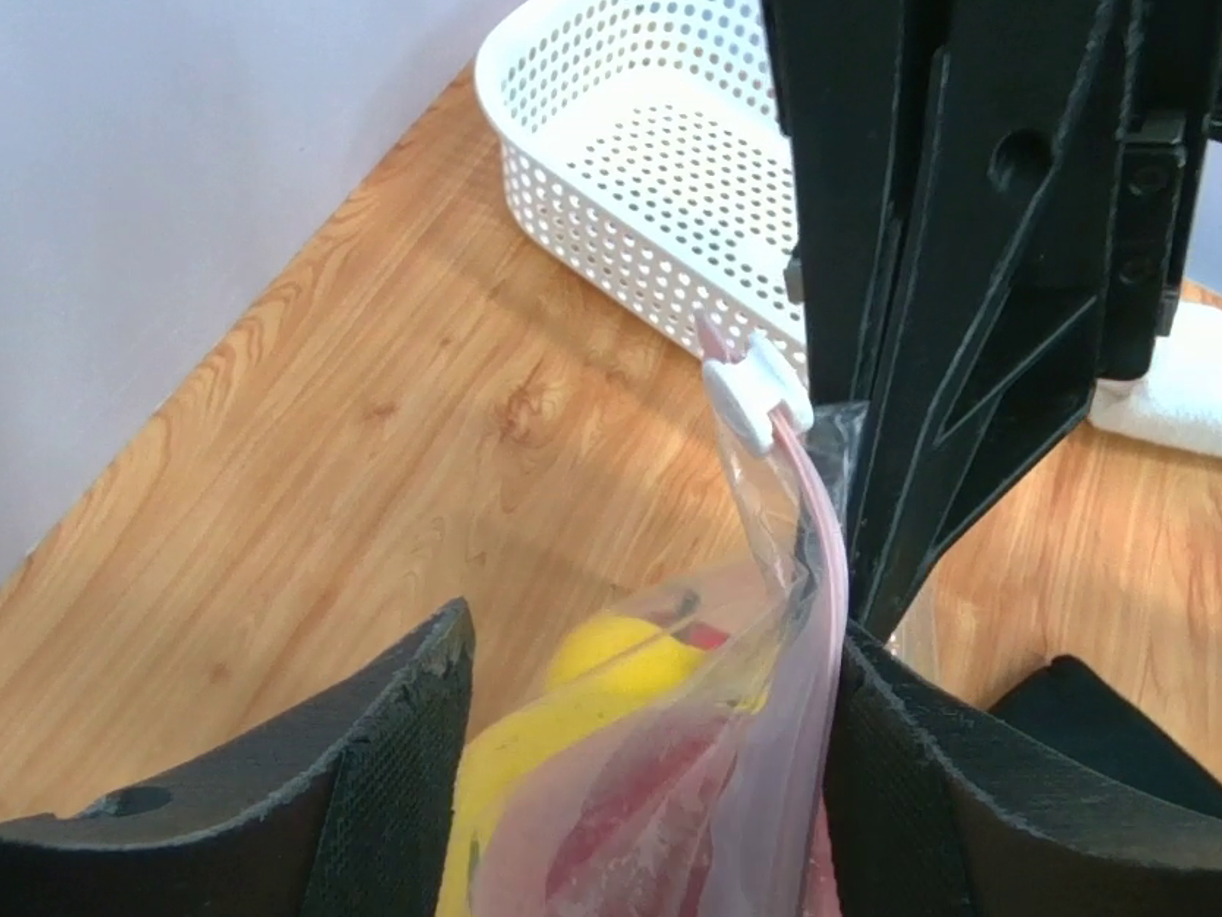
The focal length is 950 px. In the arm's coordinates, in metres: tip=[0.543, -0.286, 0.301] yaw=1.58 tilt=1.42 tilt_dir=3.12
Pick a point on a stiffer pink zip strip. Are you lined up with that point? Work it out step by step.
Stiffer pink zip strip: pixel (831, 542)
Where the gripper would land if lowered vertically: (516, 911)
Gap right in the image ≈ 0.024 m
Gap up in the image ≈ 0.008 m
Image right, in the arm's axes = (cos(yaw), sin(yaw)) = (cos(1.58), sin(1.58)) = (-0.009, 1.000)
Image up, in the arm's axes = (-sin(yaw), cos(yaw)) = (-1.000, -0.009)
Move = gap right · image right + gap up · image up = 0.024 · (-0.009, 1.000) + 0.008 · (-1.000, -0.009) = (-0.008, 0.024) m
Target = tip + move = (0.543, -0.286) + (-0.008, 0.024) = (0.535, -0.262) m
Length of the move = √((-0.008)² + 0.024²) = 0.025 m
Lined up (within 0.02 m)? 0.025 ≥ 0.02, so no
